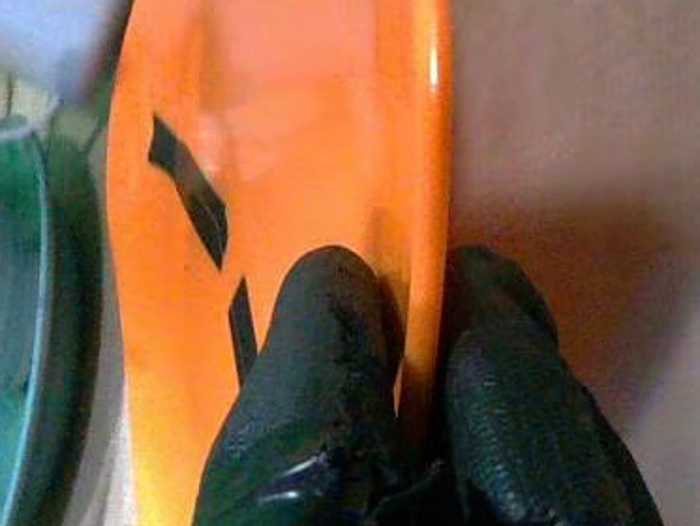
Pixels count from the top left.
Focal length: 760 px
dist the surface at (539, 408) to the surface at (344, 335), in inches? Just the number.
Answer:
0.8
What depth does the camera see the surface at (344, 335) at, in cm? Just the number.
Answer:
7.3
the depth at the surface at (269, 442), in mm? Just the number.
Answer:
64
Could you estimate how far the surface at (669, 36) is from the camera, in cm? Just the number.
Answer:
11.8
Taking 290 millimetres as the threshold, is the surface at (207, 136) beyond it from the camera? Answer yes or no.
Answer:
No.
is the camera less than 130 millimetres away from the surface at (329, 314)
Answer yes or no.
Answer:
Yes.
